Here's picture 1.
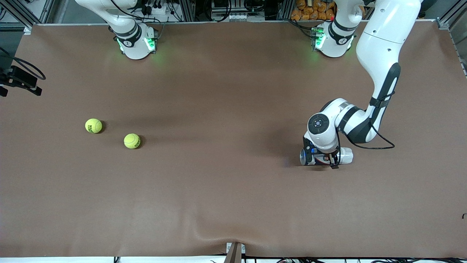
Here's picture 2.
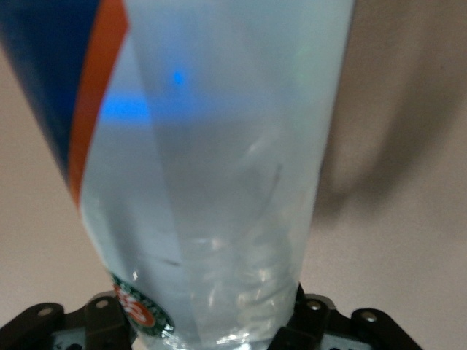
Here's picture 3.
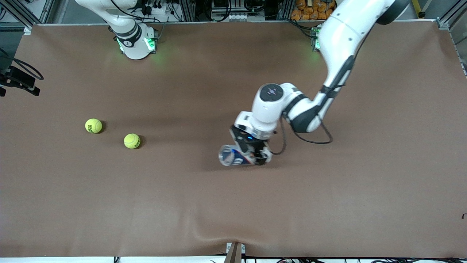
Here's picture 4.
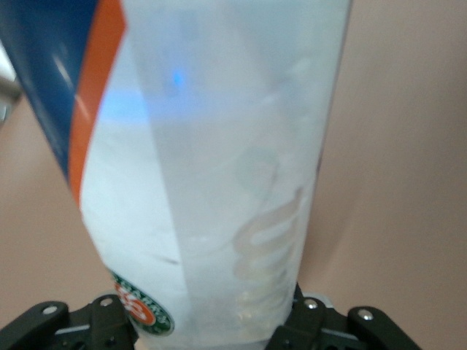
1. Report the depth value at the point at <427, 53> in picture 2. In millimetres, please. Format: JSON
{"answer_mm": 97}
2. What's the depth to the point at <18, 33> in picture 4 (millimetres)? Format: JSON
{"answer_mm": 49}
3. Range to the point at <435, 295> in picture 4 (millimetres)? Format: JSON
{"answer_mm": 227}
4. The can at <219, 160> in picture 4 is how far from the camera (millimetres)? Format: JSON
{"answer_mm": 58}
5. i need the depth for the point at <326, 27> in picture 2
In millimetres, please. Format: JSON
{"answer_mm": 93}
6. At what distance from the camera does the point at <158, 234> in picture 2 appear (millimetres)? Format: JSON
{"answer_mm": 89}
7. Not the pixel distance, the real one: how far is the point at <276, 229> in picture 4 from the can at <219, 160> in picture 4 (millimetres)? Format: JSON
{"answer_mm": 26}
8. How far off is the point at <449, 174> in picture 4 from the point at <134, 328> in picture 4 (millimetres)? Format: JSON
{"answer_mm": 266}
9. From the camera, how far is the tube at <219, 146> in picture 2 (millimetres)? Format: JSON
{"answer_mm": 87}
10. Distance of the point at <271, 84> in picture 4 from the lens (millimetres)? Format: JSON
{"answer_mm": 52}
